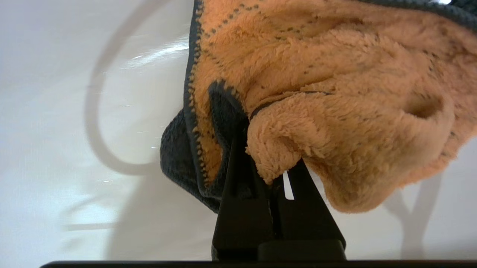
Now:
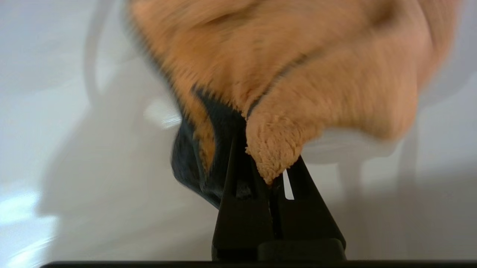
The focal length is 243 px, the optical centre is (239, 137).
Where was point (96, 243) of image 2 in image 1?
out of view
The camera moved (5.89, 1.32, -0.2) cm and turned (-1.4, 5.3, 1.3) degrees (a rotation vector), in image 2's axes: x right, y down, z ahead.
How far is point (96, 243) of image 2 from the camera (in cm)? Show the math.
In image 1: out of view, so can't triangulate
Estimated depth ≈ 16.7 cm
